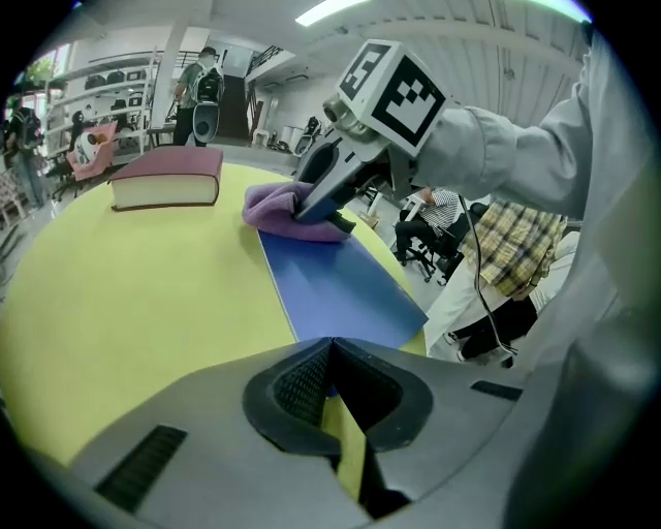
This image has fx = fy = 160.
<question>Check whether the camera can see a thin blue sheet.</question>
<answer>yes</answer>
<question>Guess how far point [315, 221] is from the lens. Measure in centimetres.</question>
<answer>17.7</answer>
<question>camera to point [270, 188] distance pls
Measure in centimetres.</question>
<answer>16.1</answer>
